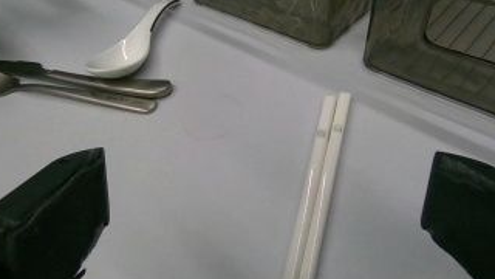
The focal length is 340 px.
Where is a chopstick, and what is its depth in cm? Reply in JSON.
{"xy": [299, 273], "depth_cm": 14.6}
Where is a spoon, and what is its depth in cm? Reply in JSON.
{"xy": [118, 61], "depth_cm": 26.3}
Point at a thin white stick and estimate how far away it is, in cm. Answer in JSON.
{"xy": [311, 185], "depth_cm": 17.0}
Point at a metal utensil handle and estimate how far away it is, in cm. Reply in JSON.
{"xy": [99, 98], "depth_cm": 23.9}
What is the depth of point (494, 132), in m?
0.175
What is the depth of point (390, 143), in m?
0.180
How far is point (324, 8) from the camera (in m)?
0.220
